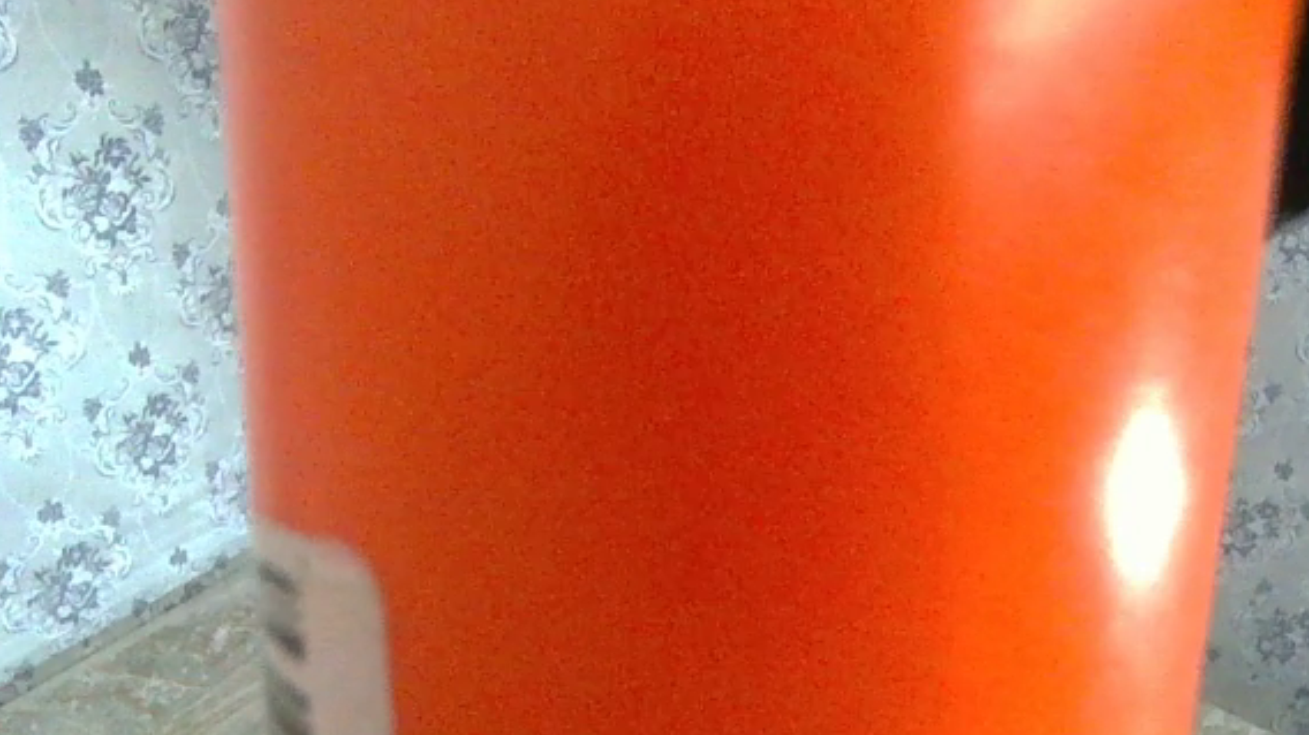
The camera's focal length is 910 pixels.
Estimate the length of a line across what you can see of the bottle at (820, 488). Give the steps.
Actual span ≈ 5.4 cm
Opposite edges: (256, 488), (1227, 488)
Span in pixels = 1227 − 256 = 971 px
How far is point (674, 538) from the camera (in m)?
0.044
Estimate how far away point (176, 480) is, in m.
0.496
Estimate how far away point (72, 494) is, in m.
0.445
